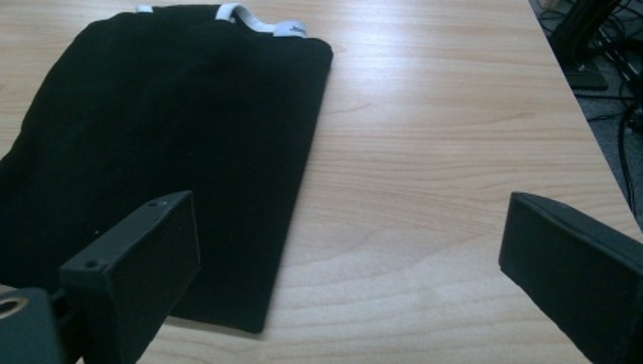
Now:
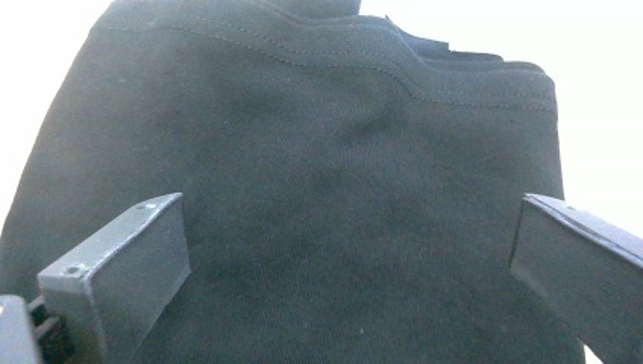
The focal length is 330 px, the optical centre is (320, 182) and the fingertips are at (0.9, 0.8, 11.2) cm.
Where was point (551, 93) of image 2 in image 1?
[329, 53]
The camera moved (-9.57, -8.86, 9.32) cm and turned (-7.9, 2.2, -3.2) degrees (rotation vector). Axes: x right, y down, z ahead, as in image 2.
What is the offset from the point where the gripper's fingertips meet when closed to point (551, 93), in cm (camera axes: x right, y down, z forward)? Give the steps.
Match in image 1: (329, 53)
Lens distortion: small
Without the rotation = (329, 53) rotated by (7.9, -2.2, 3.2) degrees = (325, -2)
Shift in x = 325 - 551 = -226 px
Pixels from centre = 325 - 320 = 5 px
Depth = (focal length · move right - pixels from centre · move ahead) / shift = (330 · (-9.57) - 5 · 9.32) / (-226) = (-3158.1 - 46.6) / (-226) = -3204.7 / (-226) = 14.2 cm
Right of the camera ≈ 10.1 cm
Down from the camera ≈ -3.9 cm
Offset = (right, down, depth) - fingertips = (10.1, -3.9, 14.2) - (0.9, 0.8, 11.2) = (9.2, -4.7, 3.0) cm
Would closing now pinch that exact spot? no
